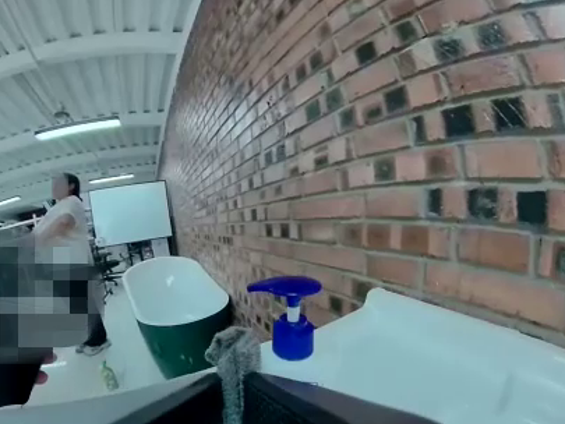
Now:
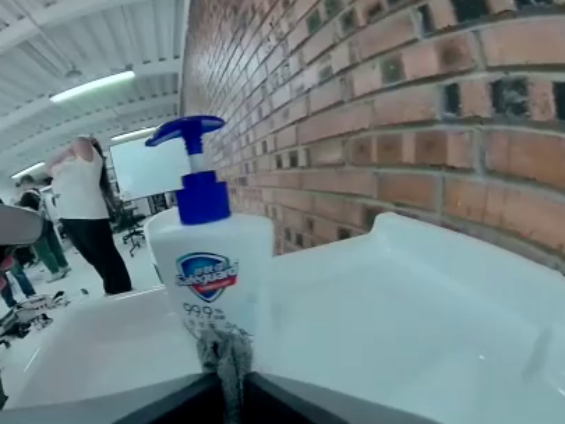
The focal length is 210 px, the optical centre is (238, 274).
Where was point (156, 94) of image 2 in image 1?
[137, 143]
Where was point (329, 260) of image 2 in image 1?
[337, 336]
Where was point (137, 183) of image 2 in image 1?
[114, 229]
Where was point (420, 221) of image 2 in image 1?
[406, 296]
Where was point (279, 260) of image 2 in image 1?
hidden
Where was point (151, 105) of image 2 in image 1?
[131, 153]
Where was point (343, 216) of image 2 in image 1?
[335, 287]
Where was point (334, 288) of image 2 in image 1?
[345, 362]
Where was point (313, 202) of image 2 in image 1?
[303, 271]
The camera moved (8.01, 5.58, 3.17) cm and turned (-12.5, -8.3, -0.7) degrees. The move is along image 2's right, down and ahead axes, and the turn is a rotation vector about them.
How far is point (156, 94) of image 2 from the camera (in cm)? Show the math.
In image 1: (137, 143)
Lens distortion: too large to triangulate
Estimated depth ≈ 287.1 cm
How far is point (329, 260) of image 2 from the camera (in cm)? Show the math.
In image 1: (337, 336)
Lens distortion: too large to triangulate
Estimated depth ≈ 27.4 cm
